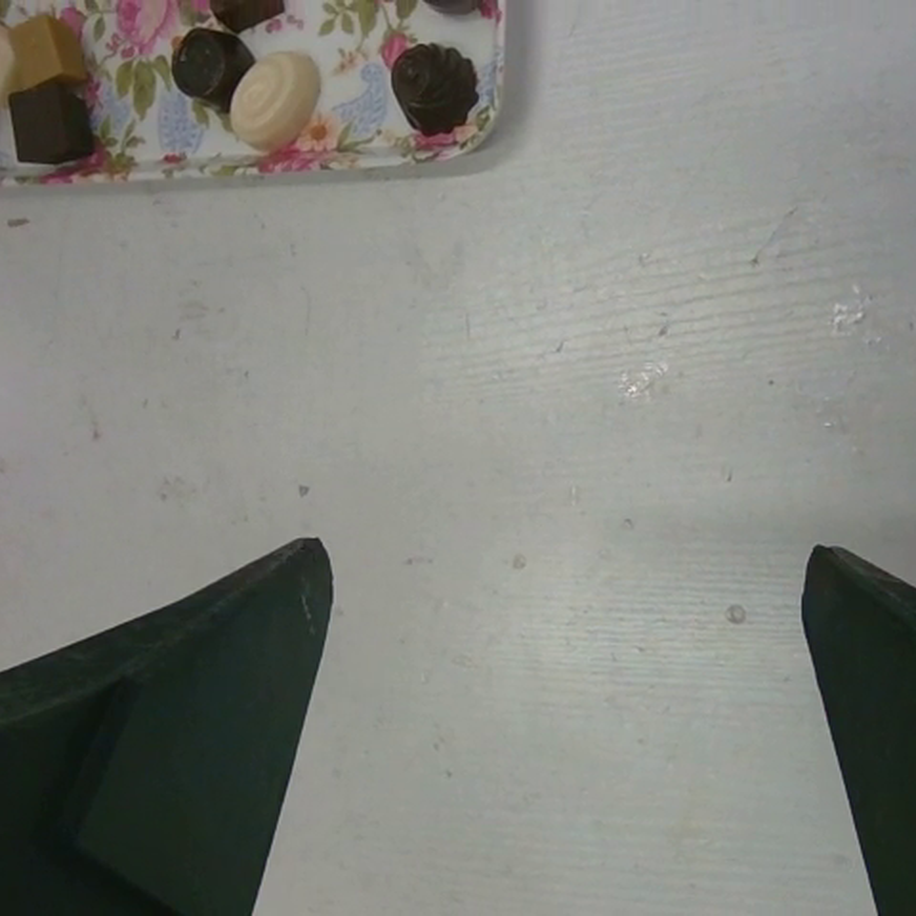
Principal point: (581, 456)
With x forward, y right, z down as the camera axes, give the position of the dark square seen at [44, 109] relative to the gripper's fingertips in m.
(0.174, -0.209, -0.155)
